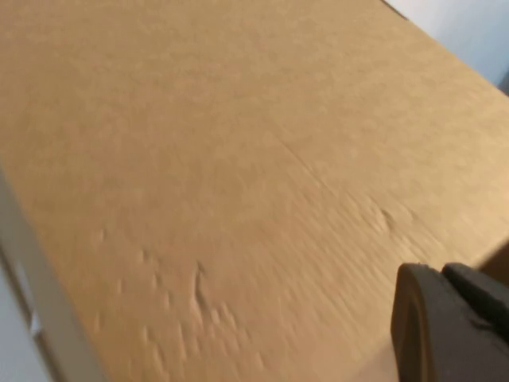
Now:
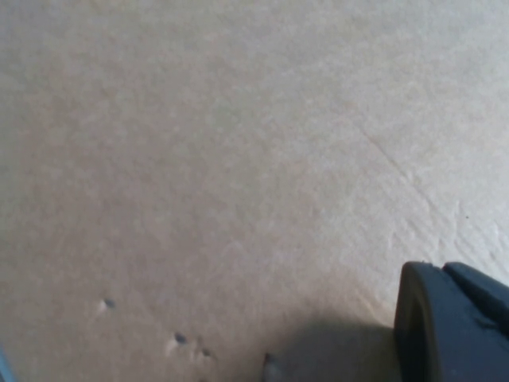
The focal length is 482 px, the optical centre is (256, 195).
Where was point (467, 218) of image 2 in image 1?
[349, 194]
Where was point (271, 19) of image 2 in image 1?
[222, 70]
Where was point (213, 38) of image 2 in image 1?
[180, 84]
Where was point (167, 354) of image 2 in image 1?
[137, 261]
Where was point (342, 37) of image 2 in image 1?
[272, 80]
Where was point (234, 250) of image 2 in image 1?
[183, 208]
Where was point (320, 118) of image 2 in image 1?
[250, 132]
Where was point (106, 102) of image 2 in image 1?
[107, 125]
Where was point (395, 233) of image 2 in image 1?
[293, 201]
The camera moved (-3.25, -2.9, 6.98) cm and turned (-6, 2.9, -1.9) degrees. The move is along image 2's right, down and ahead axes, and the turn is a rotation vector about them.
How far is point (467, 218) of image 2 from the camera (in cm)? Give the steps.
In image 1: (349, 194)
Lens distortion: small
Without the rotation = (349, 194) rotated by (6, -2.9, 1.9) degrees = (325, 146)
Shift in x = 325 - 467 = -142 px
Pixels from centre = 325 - 256 = 69 px
Depth = (focal length × move right - pixels from centre × move ahead) / shift = (482 × (-3.25) - 69 × 6.98) / (-142) = (-1566.5 - 481.62) / (-142) = -2048.12 / (-142) = 14.4 cm
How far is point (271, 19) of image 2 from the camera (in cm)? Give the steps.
In image 1: (222, 70)
Lens distortion: small
Without the rotation = (222, 70) rotated by (6, -2.9, 1.9) degrees = (201, 12)
Shift in x = 201 - 271 = -70 px
Pixels from centre = 201 - 256 = -55 px
Depth = (focal length × move right - pixels from centre × move ahead) / shift = (482 × (-3.25) - (-55) × 6.98) / (-70) = (-1566.5 - (-383.9)) / (-70) = -1182.6 / (-70) = 16.9 cm
